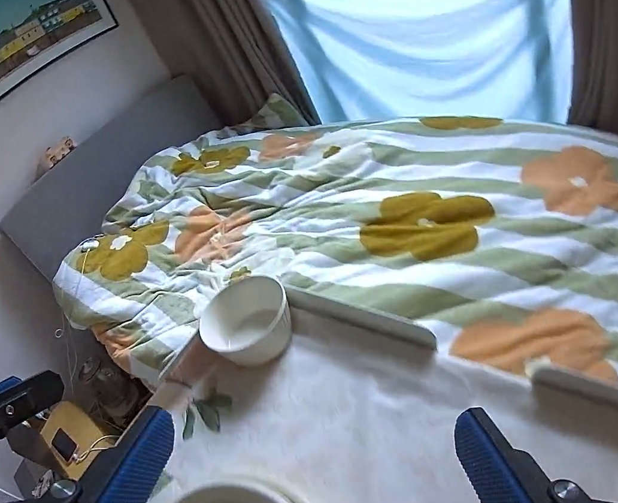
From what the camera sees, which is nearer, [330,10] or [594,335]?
[594,335]

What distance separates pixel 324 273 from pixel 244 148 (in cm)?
80.0

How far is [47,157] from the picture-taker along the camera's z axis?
107.6cm

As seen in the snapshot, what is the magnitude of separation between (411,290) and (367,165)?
50.8 centimetres

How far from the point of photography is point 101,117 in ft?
4.315

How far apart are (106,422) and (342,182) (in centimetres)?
127.8

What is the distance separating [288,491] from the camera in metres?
0.287

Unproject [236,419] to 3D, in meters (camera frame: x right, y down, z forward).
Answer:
(-0.081, 0.182, 0.369)

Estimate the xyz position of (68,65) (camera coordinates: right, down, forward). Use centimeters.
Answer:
(-97.8, -82.2, 114.3)

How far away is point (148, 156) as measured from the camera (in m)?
1.386

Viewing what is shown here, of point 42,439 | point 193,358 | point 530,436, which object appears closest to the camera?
point 530,436

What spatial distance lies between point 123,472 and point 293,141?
4.445 ft

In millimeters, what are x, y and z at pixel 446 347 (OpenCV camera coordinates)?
(220, 148, 544)

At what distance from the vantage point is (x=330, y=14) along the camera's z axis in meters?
1.287

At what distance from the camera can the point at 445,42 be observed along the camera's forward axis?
1154 mm

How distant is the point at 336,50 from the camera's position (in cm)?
140.1

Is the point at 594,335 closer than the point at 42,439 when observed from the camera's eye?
Yes

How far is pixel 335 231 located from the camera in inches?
34.18

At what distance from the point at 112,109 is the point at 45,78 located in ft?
1.158

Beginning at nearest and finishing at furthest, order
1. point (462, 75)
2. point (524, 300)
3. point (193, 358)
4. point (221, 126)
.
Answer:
point (193, 358) → point (524, 300) → point (462, 75) → point (221, 126)

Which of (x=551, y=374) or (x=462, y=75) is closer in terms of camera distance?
(x=551, y=374)

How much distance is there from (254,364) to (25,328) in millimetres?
1221

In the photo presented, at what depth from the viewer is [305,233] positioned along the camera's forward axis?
910mm
